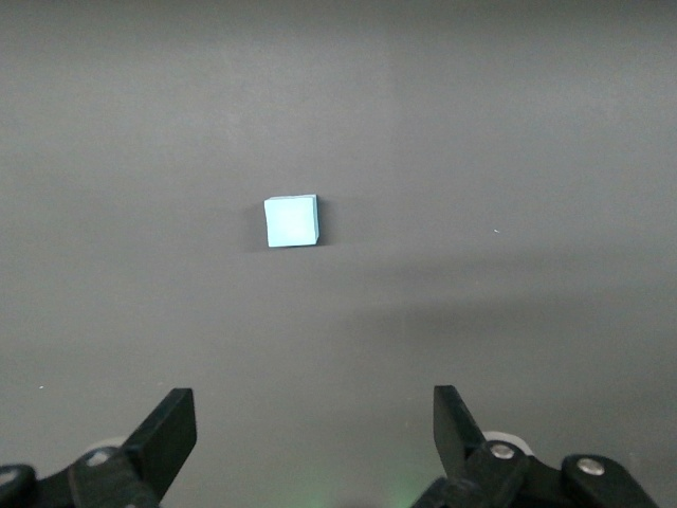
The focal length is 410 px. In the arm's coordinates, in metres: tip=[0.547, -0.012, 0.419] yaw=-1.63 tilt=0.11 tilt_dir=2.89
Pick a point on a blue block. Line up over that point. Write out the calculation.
Blue block: at (292, 222)
Where the gripper would land: (340, 245)
Error right in the image ≈ -0.057 m
Error up in the image ≈ 0.040 m
Image right, in the arm's axes = (cos(yaw), sin(yaw)) = (cos(-1.63), sin(-1.63)) = (-0.059, -0.998)
Image up, in the arm's axes = (-sin(yaw), cos(yaw)) = (0.998, -0.059)
Move = error right × image right + error up × image up = -0.057 × (-0.059, -0.998) + 0.040 × (0.998, -0.059) = (0.043, 0.055) m
Target = tip + move = (0.547, -0.012) + (0.043, 0.055) = (0.590, 0.043) m
Length of the move = √(0.043² + 0.055²) = 0.070 m
Lined up before the move (within 0.02 m)? 0.070 ≥ 0.02, so no
